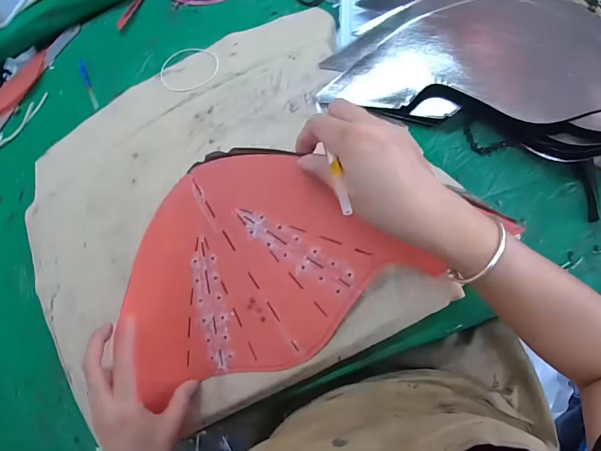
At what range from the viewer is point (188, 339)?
34.3 cm

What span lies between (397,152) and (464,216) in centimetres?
5.9

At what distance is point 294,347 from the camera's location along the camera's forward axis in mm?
341

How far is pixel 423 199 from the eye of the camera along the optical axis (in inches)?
9.46

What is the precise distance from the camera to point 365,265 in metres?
0.335

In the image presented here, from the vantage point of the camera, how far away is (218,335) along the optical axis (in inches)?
13.60

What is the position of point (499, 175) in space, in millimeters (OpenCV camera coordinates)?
(201, -57, 385)

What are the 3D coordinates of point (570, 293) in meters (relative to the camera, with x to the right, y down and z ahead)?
(0.183, 0.042, 0.233)

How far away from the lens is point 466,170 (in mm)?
391

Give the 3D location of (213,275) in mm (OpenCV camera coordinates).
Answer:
(-75, 40, 343)

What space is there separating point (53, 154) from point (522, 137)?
53.3cm

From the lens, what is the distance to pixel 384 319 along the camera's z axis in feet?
1.110

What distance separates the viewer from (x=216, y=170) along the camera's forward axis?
33.3 cm

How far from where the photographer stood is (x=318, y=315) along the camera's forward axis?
339 millimetres
